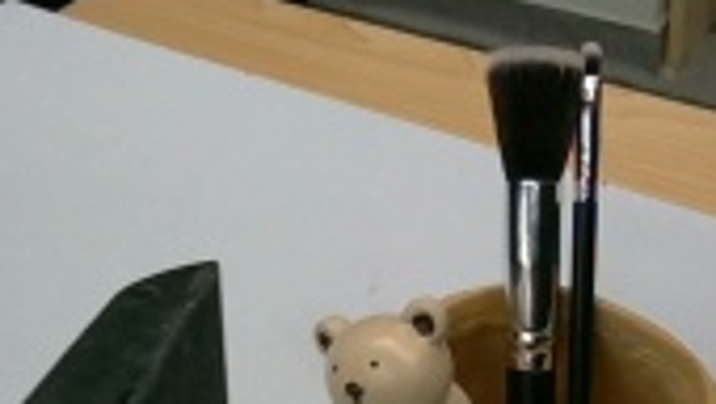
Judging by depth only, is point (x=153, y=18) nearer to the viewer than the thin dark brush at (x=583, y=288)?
no

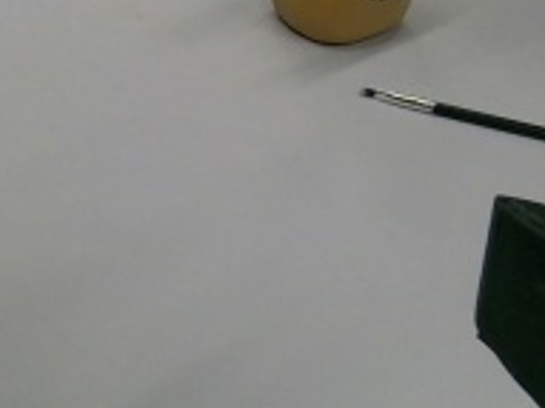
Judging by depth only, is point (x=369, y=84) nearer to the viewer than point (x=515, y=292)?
no

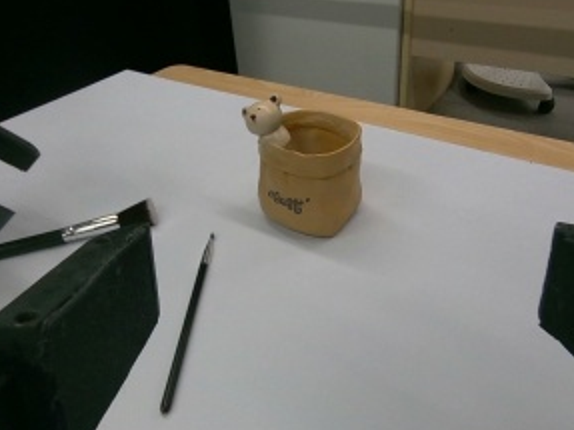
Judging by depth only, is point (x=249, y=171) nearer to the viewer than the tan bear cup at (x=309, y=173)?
no

